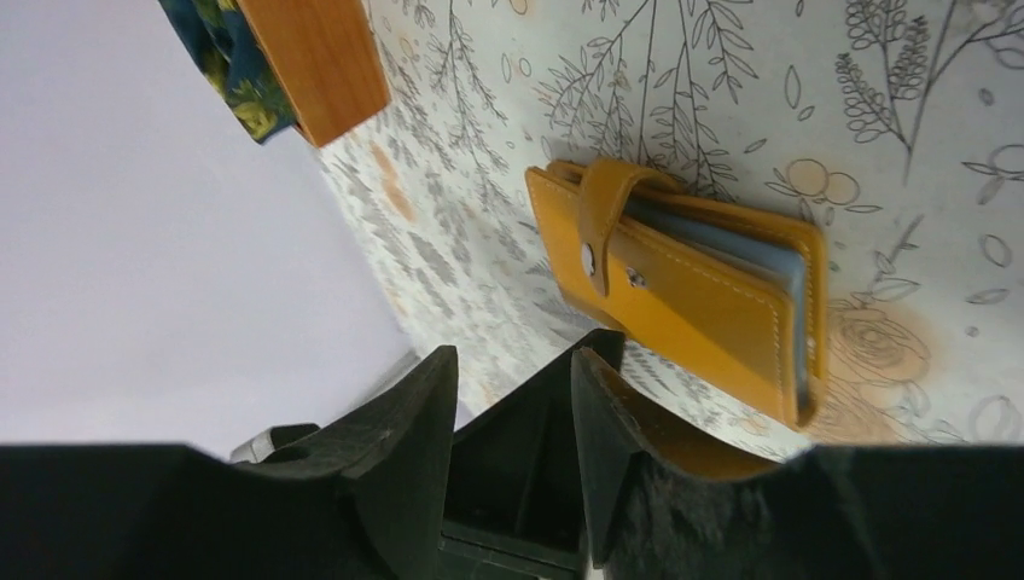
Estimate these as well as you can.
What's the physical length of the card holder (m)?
A ruler laid along the card holder would read about 0.105 m.
